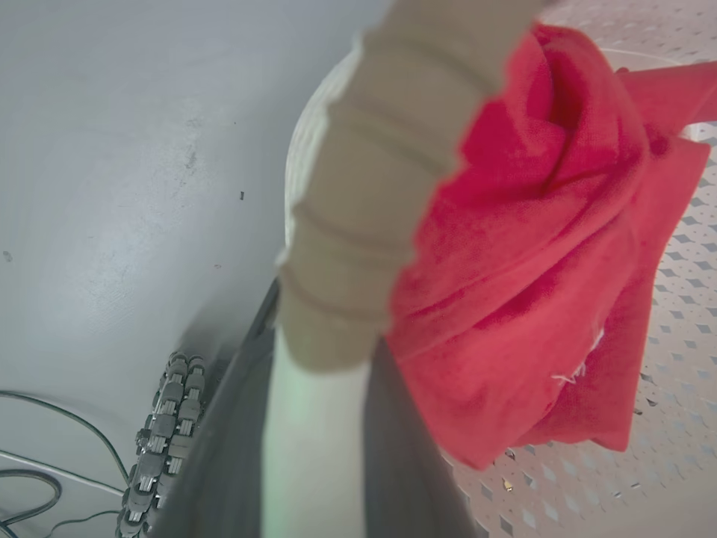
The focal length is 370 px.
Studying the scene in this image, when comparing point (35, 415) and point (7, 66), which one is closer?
point (7, 66)

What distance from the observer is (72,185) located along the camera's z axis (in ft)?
1.220

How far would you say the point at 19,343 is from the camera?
40.6 cm

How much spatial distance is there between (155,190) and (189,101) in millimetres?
107

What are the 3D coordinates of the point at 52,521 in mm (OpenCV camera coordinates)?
(-460, 384, 498)

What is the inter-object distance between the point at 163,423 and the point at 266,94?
372mm

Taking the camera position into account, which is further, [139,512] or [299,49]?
[299,49]

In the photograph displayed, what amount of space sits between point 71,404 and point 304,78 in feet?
1.685

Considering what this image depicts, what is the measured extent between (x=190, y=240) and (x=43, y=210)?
0.163 metres

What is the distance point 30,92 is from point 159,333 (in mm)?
306

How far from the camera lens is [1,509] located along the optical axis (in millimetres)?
469

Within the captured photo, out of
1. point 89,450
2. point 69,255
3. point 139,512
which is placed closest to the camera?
point 139,512

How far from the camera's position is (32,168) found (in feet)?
1.166

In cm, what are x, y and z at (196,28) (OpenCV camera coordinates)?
(-17.6, -26.2, 36.8)

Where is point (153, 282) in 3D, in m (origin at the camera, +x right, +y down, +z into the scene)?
(-0.251, 0.016, 0.427)

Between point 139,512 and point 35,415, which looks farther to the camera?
point 35,415

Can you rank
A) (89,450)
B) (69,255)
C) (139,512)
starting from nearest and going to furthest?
1. (139,512)
2. (69,255)
3. (89,450)

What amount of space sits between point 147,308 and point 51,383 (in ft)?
0.545

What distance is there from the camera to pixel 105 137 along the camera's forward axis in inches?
14.55

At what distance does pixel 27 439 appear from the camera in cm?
44.7

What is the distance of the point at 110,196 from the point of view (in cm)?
38.6

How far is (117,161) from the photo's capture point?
379 mm

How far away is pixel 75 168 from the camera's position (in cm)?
36.8
